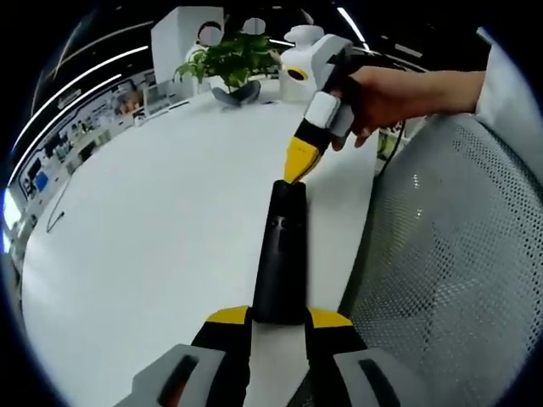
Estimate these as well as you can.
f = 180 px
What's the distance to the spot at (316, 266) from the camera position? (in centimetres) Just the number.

15

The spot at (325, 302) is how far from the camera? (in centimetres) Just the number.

13

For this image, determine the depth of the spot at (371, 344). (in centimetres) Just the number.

10

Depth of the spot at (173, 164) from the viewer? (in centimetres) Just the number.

27

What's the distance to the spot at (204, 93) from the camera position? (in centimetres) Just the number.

90

